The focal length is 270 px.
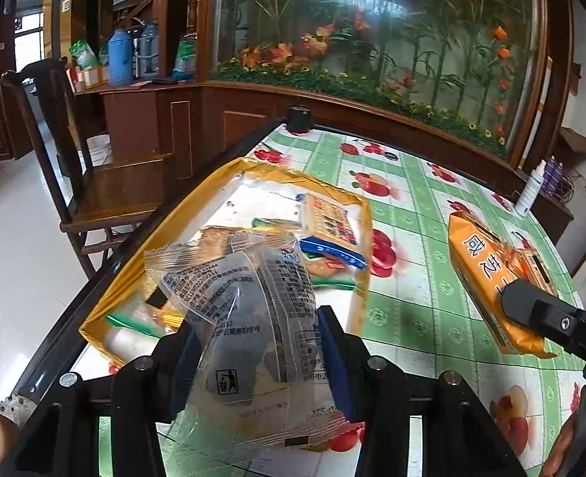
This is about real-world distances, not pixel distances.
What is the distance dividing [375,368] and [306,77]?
1.36m

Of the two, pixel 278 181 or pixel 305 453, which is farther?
pixel 278 181

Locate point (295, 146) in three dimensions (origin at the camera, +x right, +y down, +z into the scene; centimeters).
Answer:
(0.7, -18.9, 53.2)

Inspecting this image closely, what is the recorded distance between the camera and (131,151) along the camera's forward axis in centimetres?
131.0

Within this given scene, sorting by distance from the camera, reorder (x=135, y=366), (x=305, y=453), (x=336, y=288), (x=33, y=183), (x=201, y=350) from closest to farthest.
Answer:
(x=135, y=366), (x=201, y=350), (x=305, y=453), (x=336, y=288), (x=33, y=183)

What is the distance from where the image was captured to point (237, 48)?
1.11 meters

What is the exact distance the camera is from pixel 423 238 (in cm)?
35.8

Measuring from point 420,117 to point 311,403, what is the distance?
4.577 feet

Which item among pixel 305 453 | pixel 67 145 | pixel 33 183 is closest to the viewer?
pixel 305 453

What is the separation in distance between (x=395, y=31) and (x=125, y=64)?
1.45m

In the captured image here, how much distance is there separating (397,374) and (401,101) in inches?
54.45

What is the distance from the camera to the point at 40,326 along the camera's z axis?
29.04 inches

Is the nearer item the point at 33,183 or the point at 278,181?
the point at 278,181

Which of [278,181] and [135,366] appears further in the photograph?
[278,181]

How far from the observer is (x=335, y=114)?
1189 millimetres

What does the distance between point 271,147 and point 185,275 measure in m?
0.45

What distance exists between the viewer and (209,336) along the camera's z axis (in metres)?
0.09

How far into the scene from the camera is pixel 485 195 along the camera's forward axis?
0.56 m

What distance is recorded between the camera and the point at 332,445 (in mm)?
148

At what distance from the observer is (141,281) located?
184 millimetres

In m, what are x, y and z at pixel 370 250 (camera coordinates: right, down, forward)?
(0.077, 0.012, 0.255)

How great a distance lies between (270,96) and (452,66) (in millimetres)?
976

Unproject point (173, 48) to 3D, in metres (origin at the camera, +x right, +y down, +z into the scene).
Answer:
(-0.613, -1.052, 1.087)
